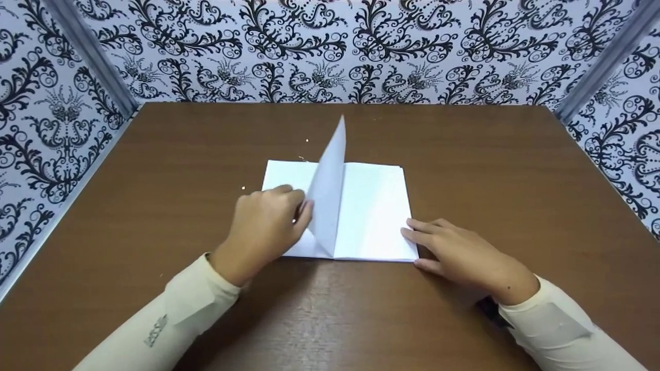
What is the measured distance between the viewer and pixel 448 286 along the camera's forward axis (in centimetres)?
42.7

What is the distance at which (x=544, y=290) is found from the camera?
12.34 inches

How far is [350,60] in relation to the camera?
0.633 metres

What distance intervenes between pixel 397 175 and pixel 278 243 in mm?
324

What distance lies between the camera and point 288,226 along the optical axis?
337 millimetres

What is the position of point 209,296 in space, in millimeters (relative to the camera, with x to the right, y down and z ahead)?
(-126, 120, 286)

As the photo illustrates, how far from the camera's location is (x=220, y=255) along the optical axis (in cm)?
31.3

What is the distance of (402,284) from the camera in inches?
16.96

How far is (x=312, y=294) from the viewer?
0.429 meters

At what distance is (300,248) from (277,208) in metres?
0.148

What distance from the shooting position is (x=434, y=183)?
631 millimetres

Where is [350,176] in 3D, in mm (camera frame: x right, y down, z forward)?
(46, -14, 550)

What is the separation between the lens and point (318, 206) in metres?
0.423

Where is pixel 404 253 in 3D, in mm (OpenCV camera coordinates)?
(130, 119, 460)

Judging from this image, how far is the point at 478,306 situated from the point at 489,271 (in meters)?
0.105
